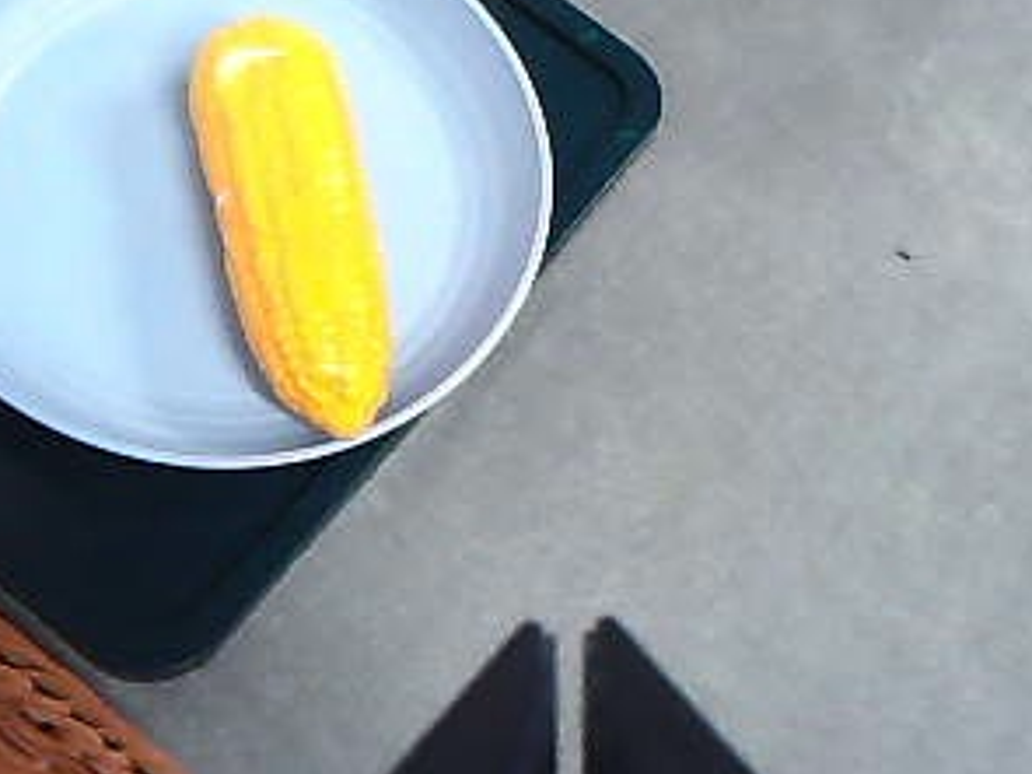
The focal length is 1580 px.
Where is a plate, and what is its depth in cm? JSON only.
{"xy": [40, 190], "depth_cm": 49.8}
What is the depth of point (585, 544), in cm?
48.6
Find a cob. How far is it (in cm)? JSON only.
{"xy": [292, 222], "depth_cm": 46.8}
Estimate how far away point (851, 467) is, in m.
0.52
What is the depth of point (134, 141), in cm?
51.3
